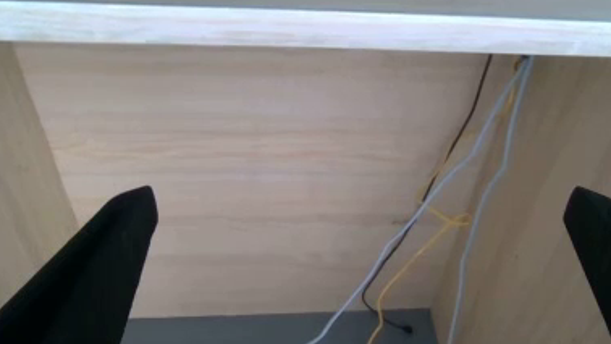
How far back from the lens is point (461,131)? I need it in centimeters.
88.1
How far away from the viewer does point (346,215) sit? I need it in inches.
39.5
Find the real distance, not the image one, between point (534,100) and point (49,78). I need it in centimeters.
69.1
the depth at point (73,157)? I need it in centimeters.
87.3
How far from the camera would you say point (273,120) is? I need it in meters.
0.859
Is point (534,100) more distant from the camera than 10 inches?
yes
